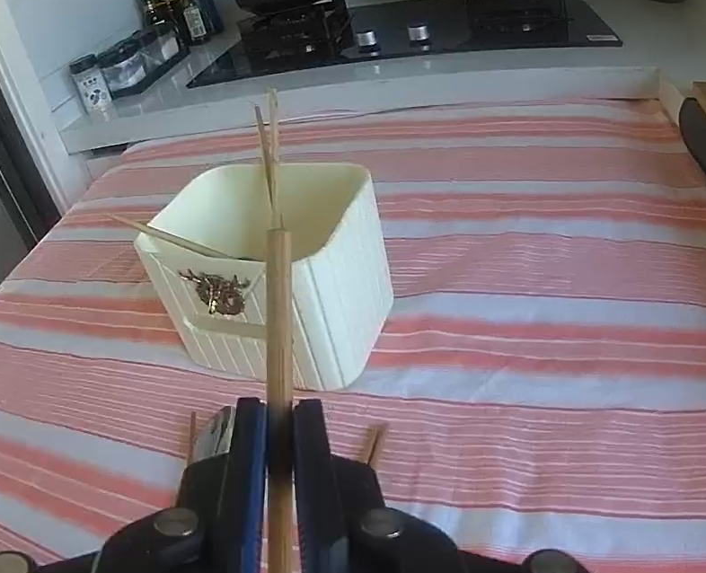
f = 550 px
depth reading for the spot at pixel (263, 182) ... 0.456 metres.
depth reading for the spot at pixel (671, 78) ... 0.611 metres.
depth reading for the spot at pixel (173, 542) ... 0.070 metres.
depth reading for the spot at pixel (99, 250) ... 0.632 metres.
depth reading for the spot at pixel (30, 387) ... 0.465 metres.
depth reading for the spot at pixel (369, 364) ... 0.429 metres.
the spot at pixel (670, 133) camera distance ... 0.610 metres.
true distance the spot at pixel (671, 78) to the spot at pixel (30, 387) ... 0.845 metres.
